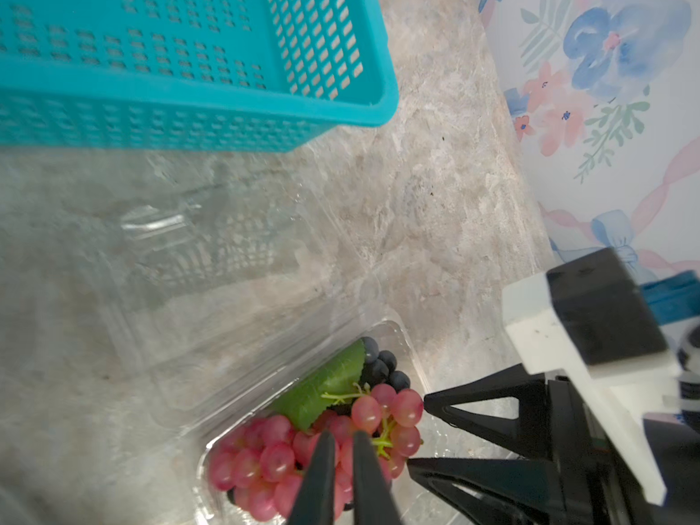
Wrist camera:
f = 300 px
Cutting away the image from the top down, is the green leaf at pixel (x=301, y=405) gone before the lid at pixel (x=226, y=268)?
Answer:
No
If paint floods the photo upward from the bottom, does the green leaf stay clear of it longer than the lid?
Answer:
No
